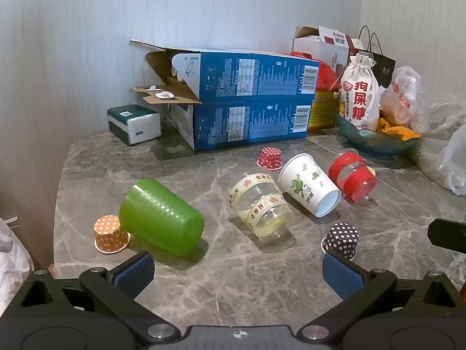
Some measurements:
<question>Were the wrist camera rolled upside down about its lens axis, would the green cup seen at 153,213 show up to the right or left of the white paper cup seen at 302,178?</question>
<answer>right</answer>
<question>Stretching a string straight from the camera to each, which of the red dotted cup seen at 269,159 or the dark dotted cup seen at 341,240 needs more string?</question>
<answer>the red dotted cup</answer>
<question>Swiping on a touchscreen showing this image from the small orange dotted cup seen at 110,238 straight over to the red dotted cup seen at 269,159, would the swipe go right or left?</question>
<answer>right</answer>
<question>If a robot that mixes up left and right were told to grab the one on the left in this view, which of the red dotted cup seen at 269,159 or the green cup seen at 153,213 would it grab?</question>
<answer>the red dotted cup</answer>
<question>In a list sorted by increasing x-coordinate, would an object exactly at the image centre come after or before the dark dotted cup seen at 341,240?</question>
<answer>before</answer>
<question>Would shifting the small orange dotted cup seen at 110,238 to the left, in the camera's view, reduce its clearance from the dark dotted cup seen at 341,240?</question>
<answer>no</answer>
